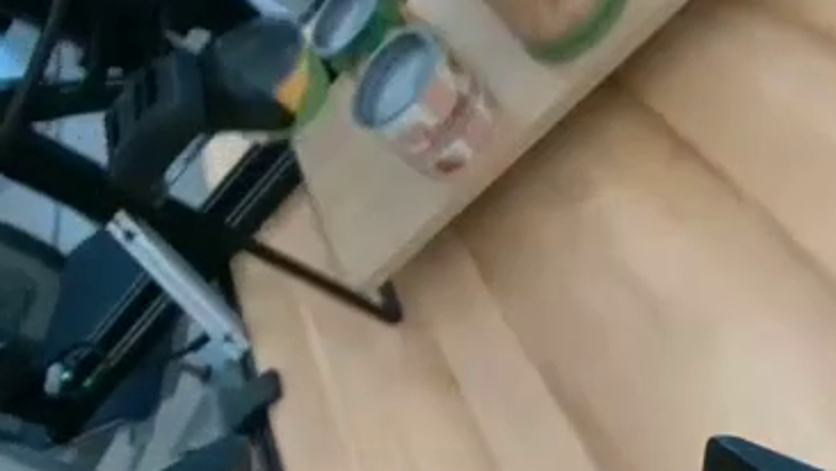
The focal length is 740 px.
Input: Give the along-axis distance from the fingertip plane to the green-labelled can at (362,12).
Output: Around 40.7 centimetres to go.
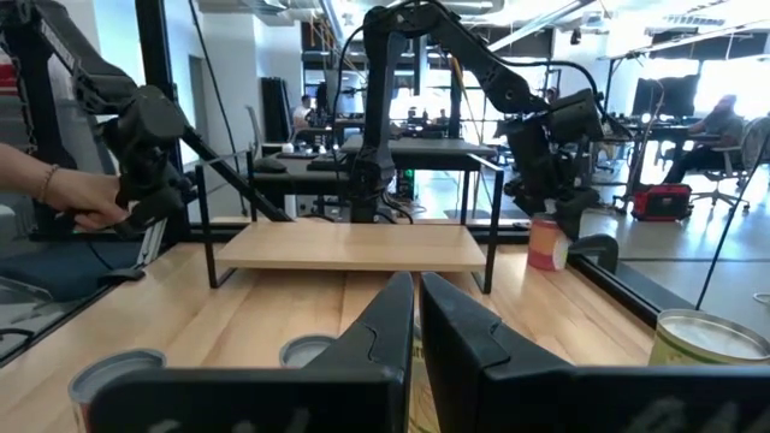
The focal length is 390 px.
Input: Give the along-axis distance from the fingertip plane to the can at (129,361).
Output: Around 15.8 centimetres to go.
